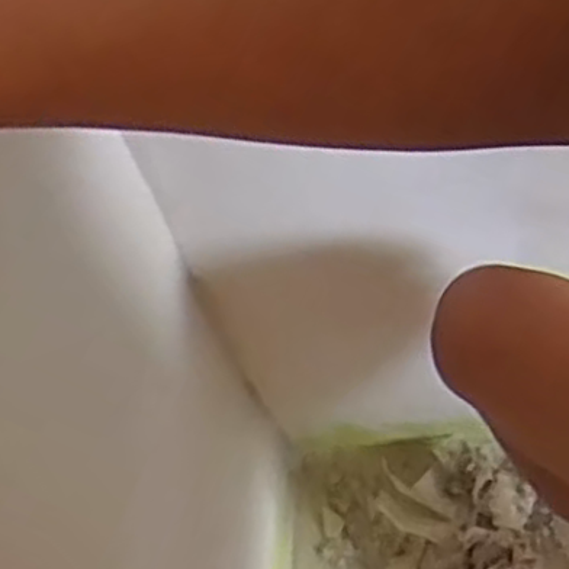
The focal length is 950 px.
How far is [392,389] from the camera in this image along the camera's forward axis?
1.055 meters

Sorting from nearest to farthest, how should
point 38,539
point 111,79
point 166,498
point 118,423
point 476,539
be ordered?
point 111,79, point 38,539, point 118,423, point 166,498, point 476,539

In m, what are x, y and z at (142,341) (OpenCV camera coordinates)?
(-0.094, 0.037, 0.668)

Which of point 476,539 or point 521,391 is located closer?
point 521,391

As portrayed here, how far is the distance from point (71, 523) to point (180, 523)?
19.3cm

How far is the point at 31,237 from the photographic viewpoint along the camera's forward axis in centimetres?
46.2

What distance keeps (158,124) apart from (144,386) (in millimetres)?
385

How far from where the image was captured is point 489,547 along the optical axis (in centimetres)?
102.8

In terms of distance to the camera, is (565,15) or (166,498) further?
(166,498)

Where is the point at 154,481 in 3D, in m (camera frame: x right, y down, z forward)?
(-0.088, 0.135, 0.695)

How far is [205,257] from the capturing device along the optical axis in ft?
2.589

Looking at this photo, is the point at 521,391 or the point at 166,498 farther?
the point at 166,498

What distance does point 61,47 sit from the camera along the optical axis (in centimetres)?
27.8

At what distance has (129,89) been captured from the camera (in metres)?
0.294

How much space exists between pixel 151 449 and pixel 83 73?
435 millimetres

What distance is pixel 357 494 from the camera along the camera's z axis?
115.2 centimetres

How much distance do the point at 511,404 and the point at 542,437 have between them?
0.032m

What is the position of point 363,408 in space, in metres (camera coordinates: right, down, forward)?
(0.092, 0.139, 1.096)

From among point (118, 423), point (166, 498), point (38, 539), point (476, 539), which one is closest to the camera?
point (38, 539)

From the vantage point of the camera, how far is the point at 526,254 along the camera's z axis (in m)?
0.779

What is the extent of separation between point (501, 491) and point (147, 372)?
1.888 feet

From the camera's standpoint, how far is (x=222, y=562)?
2.815 feet

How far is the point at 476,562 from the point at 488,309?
0.485 meters
